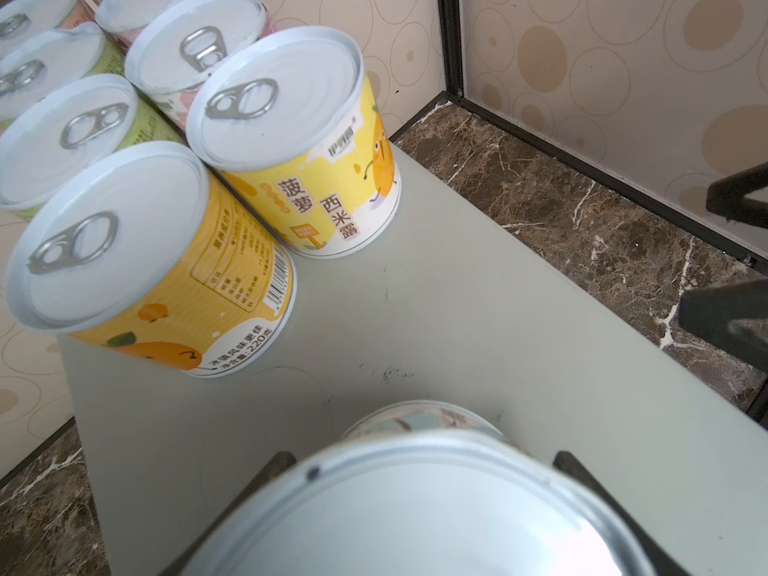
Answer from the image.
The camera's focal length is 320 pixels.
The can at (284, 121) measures 6.5 cm across.
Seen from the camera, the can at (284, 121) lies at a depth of 12.3 cm.
